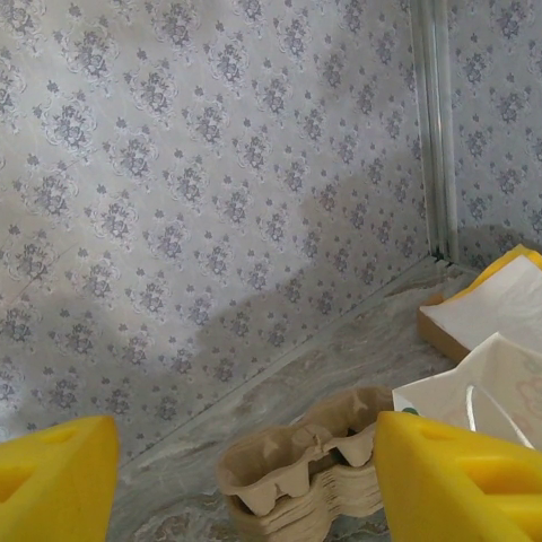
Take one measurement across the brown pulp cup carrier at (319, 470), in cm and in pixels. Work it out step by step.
Physical span ≈ 11.3 cm
Edges: (297, 422), (339, 513)
Span in pixels = √((339 - 297)² + (513 - 422)²) = 100 px
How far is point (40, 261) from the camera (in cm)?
56.0
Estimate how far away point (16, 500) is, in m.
0.060
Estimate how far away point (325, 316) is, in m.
0.859
